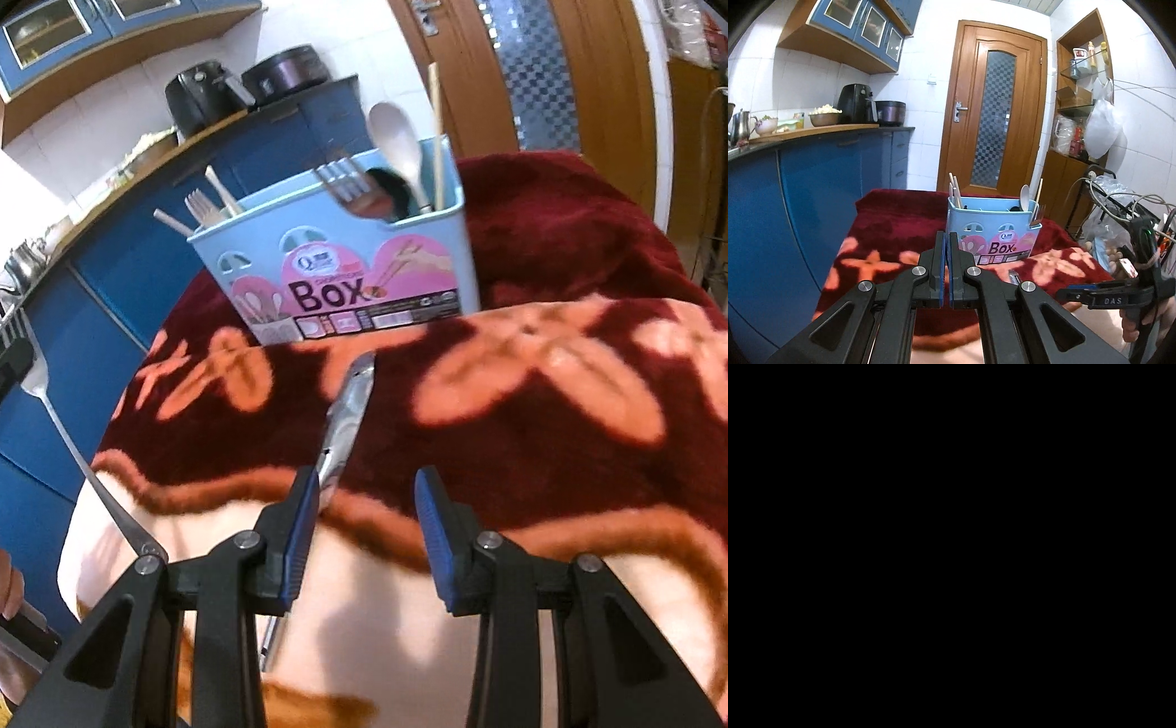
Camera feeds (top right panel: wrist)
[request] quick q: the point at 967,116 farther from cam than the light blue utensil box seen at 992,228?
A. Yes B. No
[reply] A.
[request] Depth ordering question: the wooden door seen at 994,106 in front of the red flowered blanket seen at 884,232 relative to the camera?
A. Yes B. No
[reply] B.
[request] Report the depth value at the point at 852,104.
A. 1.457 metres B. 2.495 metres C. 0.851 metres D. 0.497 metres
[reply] C.
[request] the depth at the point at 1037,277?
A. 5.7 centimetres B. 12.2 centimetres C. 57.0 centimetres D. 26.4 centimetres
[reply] D.
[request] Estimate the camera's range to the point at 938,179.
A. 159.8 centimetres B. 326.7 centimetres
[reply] A.
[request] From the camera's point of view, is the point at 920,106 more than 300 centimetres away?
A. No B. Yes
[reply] A.
